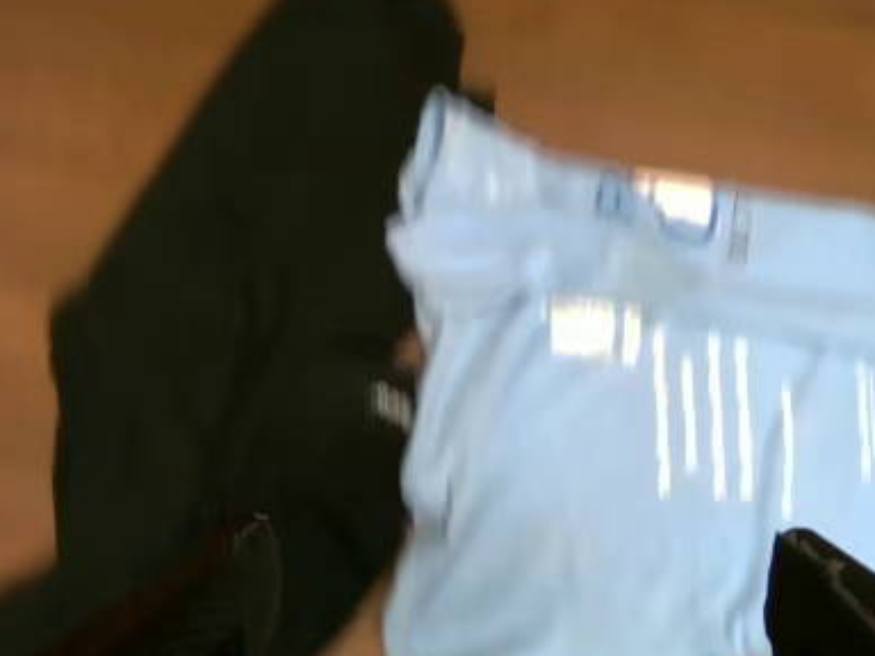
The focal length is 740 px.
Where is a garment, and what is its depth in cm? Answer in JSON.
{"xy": [231, 324], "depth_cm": 50.5}
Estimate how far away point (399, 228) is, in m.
0.539
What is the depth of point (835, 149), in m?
0.604
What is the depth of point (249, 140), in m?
0.552
